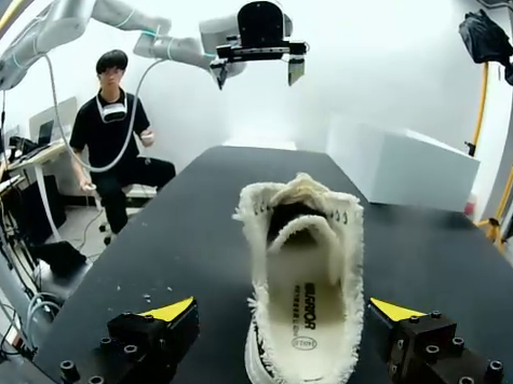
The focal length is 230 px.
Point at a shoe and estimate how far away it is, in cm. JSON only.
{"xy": [302, 291], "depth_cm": 18.0}
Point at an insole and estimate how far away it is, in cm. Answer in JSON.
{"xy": [305, 330], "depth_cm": 14.9}
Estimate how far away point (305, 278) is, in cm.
18.7
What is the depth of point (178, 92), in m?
1.32
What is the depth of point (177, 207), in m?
0.33
